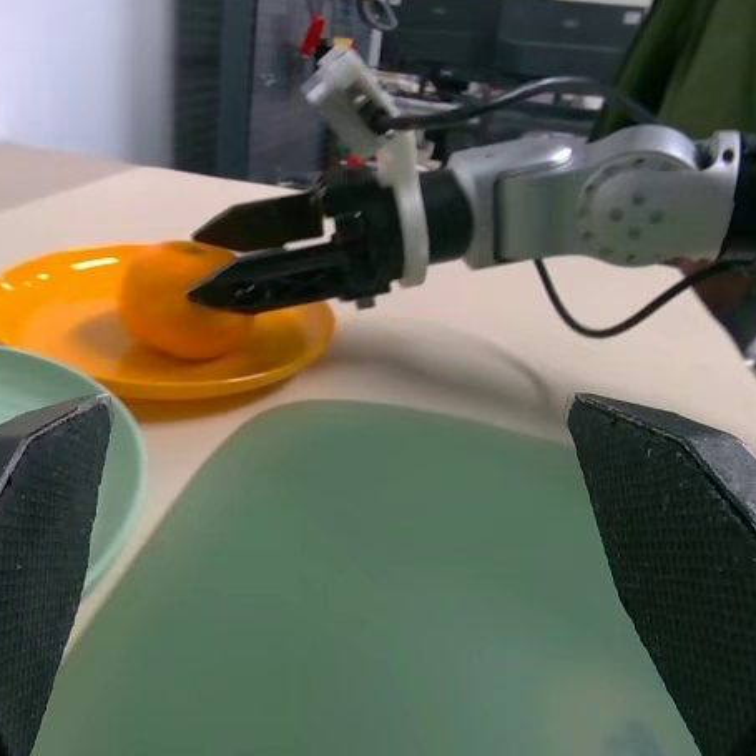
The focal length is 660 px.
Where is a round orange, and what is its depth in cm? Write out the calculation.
Location: (180, 301)
Endpoints: (164, 243), (202, 361)
Apparent size = √((202 - 164)² + (361 - 243)²) = 124 px
Real size ≈ 6.4 cm
Distance from the camera = focal length · real size / apparent size = 660 · 6.4 / 124 = 34.1 cm
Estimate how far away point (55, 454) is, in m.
0.082
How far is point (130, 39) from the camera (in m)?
1.045
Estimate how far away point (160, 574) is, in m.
0.213
